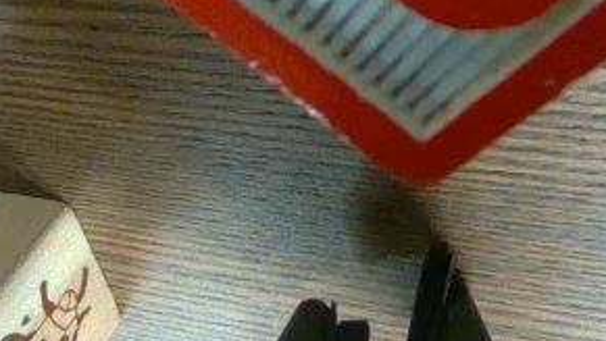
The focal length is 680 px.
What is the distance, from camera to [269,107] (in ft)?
0.278

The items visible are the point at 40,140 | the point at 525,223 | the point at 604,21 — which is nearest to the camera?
the point at 604,21

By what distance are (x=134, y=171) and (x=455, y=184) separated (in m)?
0.047

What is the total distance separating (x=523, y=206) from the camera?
0.082 meters

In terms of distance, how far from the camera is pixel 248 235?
103 millimetres

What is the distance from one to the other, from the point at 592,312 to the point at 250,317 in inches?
2.14

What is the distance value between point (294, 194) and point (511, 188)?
0.029 metres

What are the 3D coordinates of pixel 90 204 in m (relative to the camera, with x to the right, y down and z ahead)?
(-0.034, 0.005, 0.111)

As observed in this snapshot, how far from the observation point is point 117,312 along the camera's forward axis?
0.423 ft

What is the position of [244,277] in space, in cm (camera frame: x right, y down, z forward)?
(-0.9, 1.7, 11.1)

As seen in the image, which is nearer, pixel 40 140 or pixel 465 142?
pixel 465 142

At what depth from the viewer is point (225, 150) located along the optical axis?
9.2 cm

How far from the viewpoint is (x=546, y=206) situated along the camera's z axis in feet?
0.266

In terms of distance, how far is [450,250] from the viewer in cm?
9.1

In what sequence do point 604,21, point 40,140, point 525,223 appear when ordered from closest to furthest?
point 604,21
point 525,223
point 40,140

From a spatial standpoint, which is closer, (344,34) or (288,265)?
(344,34)

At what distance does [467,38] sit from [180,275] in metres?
0.089

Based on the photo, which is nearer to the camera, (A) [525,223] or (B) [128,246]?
(A) [525,223]

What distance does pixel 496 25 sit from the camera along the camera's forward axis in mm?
35

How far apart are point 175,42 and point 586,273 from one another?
0.194 ft

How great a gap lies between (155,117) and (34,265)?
0.033 meters

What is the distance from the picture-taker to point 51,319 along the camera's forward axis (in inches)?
4.42

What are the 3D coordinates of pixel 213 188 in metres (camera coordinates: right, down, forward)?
(-0.013, 0.002, 0.098)
